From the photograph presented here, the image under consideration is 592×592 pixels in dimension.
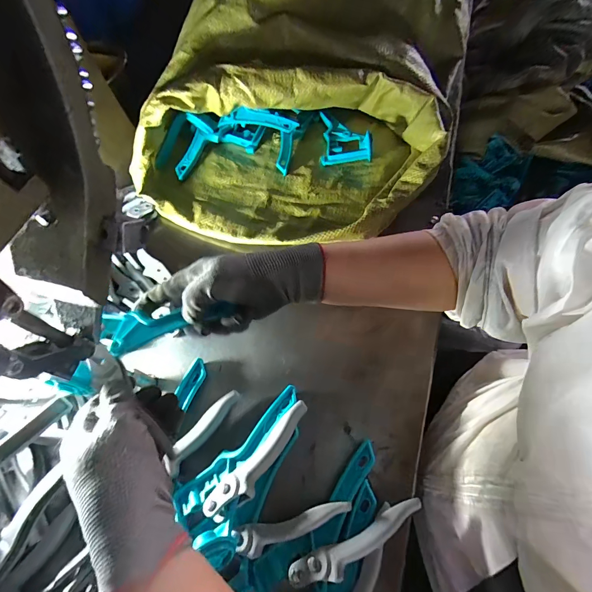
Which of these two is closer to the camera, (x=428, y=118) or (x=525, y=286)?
(x=525, y=286)

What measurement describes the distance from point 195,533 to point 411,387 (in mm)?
264

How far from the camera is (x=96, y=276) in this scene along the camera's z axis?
0.211 meters

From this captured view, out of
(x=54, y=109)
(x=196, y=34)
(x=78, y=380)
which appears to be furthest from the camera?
(x=196, y=34)

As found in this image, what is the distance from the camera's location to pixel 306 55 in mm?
502

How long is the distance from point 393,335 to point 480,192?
0.546 metres

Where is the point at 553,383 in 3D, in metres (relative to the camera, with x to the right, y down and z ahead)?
(0.178, 0.061, 0.222)

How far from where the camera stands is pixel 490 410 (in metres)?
0.337

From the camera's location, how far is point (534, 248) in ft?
0.857

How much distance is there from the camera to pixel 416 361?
0.384 meters

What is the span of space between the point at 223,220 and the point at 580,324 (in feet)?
1.334

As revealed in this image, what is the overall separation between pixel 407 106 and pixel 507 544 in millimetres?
551

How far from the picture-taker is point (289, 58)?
1.673 ft

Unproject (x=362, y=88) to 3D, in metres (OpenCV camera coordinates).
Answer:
(0.100, -0.310, 0.478)

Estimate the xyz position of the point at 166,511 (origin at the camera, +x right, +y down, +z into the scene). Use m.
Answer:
(-0.084, 0.139, 0.206)

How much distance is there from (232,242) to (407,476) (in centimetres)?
35.3

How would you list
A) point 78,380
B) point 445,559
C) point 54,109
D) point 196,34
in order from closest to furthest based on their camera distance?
point 54,109 < point 78,380 < point 445,559 < point 196,34

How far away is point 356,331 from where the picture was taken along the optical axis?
0.399 meters

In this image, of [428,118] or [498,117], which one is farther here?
[498,117]

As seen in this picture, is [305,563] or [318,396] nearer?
[305,563]

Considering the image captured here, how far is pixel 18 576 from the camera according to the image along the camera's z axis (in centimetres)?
28.7

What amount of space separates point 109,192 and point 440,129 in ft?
1.454

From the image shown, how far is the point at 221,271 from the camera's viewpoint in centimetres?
27.3
